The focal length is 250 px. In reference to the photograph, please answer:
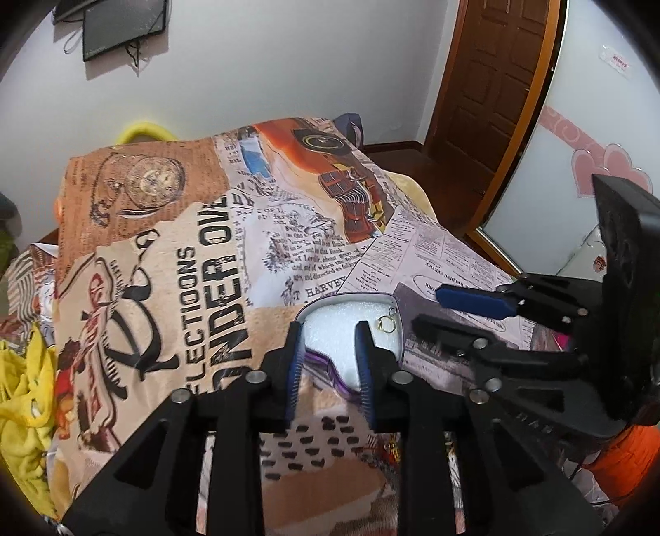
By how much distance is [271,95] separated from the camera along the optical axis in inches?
43.68

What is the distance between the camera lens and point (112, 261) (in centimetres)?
28.4

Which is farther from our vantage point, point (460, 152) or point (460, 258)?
point (460, 152)

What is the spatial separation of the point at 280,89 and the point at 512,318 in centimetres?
141.8

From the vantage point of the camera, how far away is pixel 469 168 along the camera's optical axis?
64.89 inches

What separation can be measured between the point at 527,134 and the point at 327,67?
3.637 feet

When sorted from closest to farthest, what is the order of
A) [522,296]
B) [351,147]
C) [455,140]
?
1. [522,296]
2. [351,147]
3. [455,140]

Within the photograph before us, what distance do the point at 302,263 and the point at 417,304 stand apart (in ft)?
0.441

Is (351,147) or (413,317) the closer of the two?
(413,317)

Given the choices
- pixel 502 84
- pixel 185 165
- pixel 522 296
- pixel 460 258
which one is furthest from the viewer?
pixel 502 84

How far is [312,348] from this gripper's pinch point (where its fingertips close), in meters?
0.082

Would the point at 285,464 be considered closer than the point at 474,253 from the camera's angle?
Yes

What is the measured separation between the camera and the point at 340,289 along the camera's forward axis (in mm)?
277

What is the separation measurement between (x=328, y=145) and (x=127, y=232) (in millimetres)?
505

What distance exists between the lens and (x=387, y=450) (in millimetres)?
165

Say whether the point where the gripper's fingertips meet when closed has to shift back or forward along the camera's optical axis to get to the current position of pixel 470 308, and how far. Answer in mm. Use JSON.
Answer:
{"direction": "forward", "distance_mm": 24}

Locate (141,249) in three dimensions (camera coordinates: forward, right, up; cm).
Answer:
(31.1, -29.3, 2.5)

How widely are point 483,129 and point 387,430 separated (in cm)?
199.9

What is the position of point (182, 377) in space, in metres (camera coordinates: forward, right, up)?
(0.180, -0.131, -0.099)

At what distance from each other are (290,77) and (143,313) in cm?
137.9

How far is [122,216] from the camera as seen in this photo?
0.323 meters

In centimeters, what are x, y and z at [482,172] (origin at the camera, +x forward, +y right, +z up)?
(155.1, 112.4, 69.4)

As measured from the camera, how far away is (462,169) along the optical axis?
170.4 centimetres

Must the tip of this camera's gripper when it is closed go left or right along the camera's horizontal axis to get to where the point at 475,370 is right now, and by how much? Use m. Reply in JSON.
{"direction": "right", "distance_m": 0.072}

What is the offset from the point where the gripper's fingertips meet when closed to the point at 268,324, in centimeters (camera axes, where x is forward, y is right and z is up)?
(9.6, -5.8, -2.0)

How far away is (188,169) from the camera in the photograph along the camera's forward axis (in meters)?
0.438

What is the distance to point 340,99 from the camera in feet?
4.418
